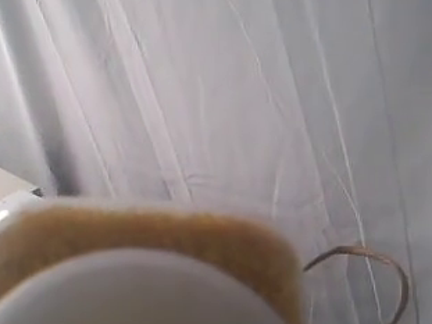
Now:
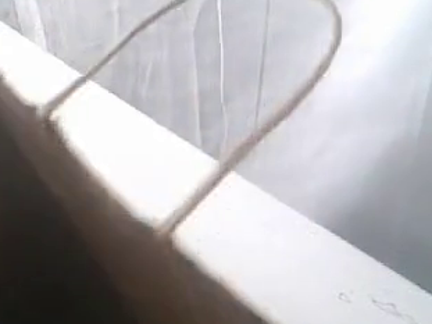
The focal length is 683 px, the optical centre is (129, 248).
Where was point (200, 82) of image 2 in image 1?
[360, 316]
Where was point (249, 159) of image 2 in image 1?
out of view
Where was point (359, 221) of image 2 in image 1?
out of view
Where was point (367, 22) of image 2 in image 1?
out of view
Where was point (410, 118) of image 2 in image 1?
out of view
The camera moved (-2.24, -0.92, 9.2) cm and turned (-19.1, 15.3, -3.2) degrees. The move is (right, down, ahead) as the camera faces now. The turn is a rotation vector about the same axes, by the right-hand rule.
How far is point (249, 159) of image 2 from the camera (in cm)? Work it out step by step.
Match in image 1: out of view, so can't triangulate
Estimated depth: about 67.3 cm
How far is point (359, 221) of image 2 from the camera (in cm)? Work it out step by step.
Match in image 1: out of view, so can't triangulate
Estimated depth: about 59.7 cm
